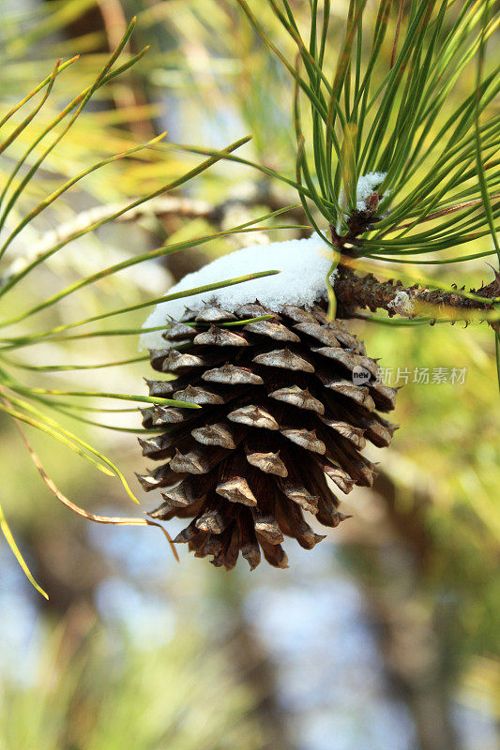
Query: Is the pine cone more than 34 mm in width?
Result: Yep
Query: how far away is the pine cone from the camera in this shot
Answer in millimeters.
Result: 247
